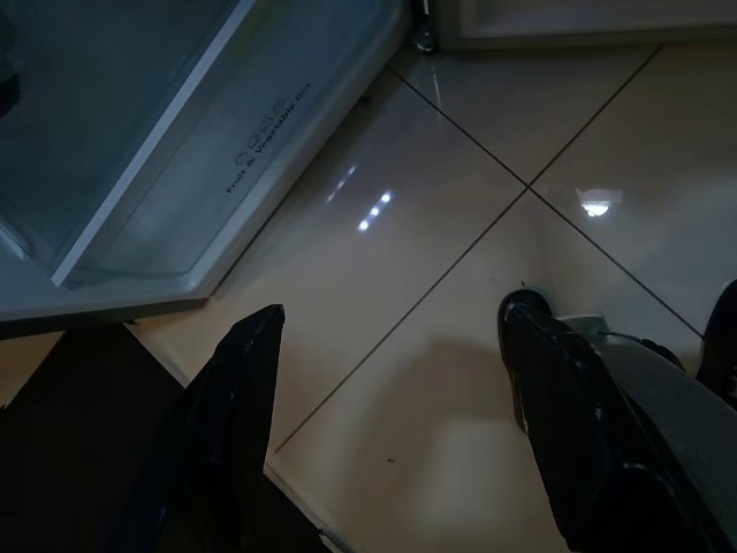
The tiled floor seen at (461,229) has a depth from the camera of 23.8 inches.
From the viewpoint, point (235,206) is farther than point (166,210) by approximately 4.2 inches.
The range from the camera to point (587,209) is 22.6 inches.
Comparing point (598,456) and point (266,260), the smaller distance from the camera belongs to point (598,456).
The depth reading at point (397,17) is 20.9 inches.
